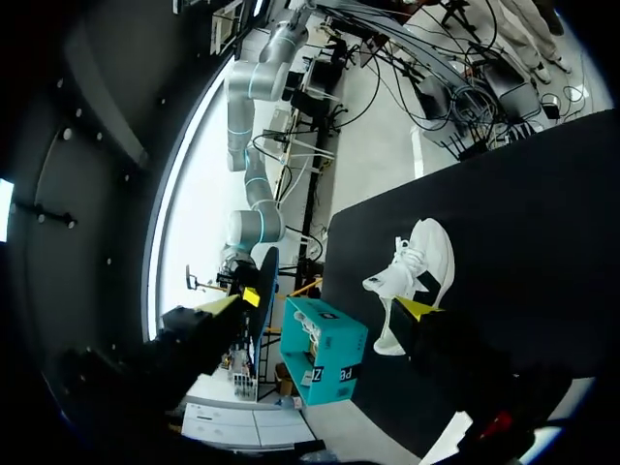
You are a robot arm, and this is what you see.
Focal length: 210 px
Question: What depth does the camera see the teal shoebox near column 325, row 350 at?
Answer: 0.476 m

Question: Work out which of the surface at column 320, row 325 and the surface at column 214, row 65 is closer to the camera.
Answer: the surface at column 320, row 325

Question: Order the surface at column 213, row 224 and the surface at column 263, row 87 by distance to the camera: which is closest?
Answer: the surface at column 263, row 87

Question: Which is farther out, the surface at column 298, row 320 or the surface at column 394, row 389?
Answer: the surface at column 298, row 320

